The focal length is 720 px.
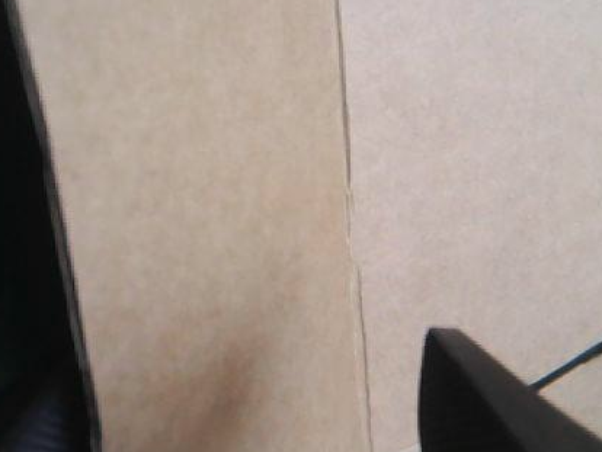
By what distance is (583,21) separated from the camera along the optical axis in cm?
22.1

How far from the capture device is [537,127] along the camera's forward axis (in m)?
0.22

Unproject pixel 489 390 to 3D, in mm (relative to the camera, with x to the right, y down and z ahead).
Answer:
(24, 21, 97)

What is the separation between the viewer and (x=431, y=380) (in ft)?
0.38

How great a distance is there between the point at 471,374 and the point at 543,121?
0.461ft

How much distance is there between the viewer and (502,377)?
0.10m

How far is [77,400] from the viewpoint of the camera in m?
0.10

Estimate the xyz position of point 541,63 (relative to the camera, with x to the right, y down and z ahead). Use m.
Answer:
(0.070, -0.048, 0.214)

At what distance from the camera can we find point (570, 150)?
23.6 centimetres

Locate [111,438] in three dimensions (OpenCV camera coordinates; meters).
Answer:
(-0.029, 0.033, 0.112)

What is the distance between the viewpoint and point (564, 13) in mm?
214

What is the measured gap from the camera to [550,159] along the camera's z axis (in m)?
0.23

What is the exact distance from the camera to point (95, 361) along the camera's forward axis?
0.11 metres
